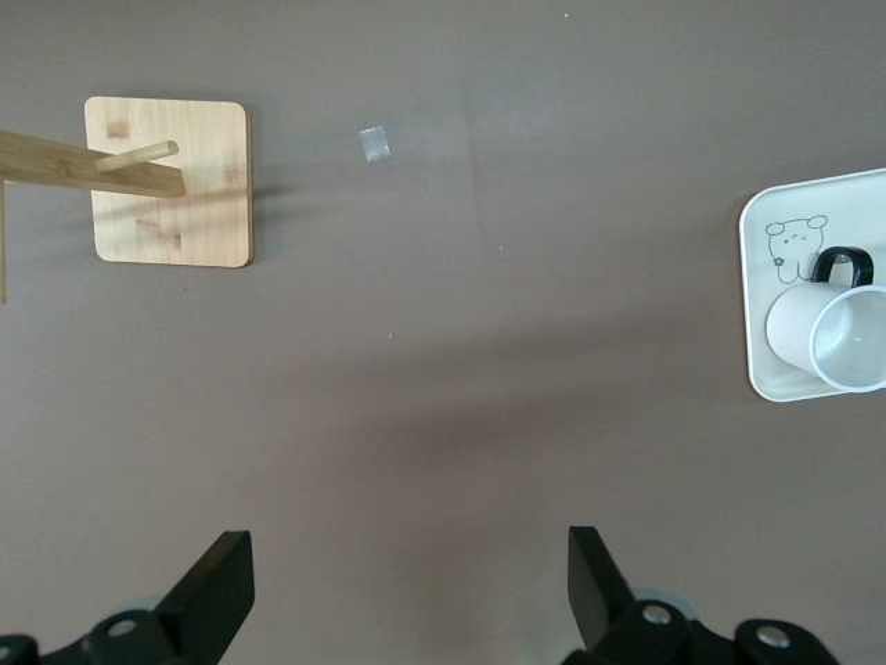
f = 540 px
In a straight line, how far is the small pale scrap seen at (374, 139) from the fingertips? about 449 millimeters
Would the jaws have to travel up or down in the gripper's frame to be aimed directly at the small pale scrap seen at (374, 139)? up
